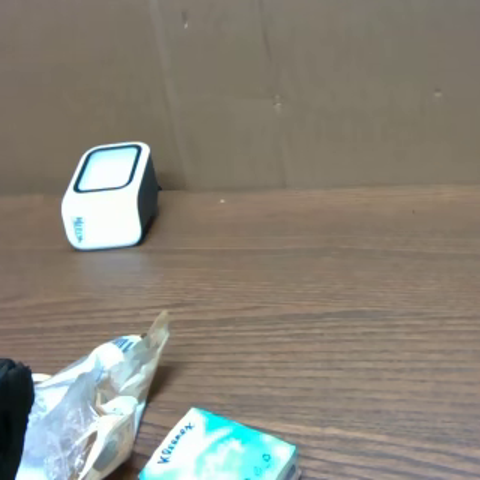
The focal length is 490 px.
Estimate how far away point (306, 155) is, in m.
0.633
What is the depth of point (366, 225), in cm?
53.1
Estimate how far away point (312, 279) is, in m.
0.451
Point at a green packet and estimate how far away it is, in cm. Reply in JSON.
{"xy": [212, 449], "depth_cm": 26.5}
